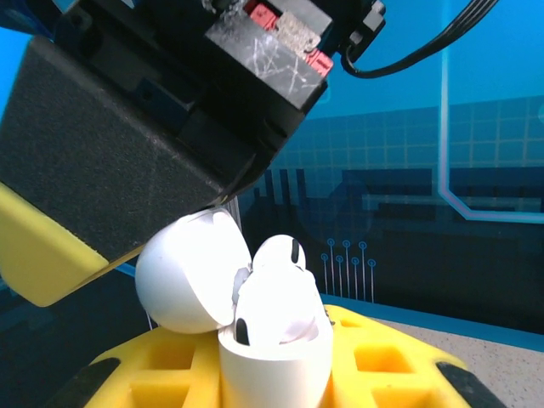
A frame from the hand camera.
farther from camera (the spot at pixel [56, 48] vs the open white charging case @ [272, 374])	the spot at pixel [56, 48]
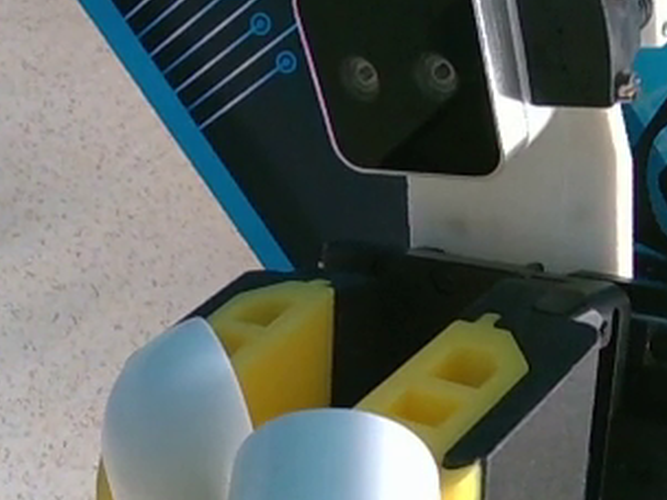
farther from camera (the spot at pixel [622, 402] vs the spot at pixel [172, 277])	the spot at pixel [172, 277]
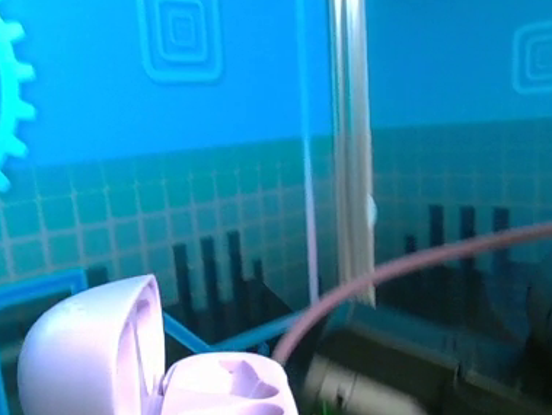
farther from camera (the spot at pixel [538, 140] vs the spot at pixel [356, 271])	the spot at pixel [356, 271]
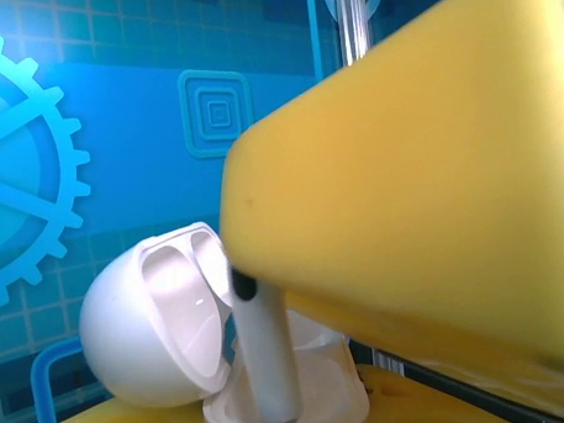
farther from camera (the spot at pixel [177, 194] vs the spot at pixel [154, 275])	the spot at pixel [177, 194]
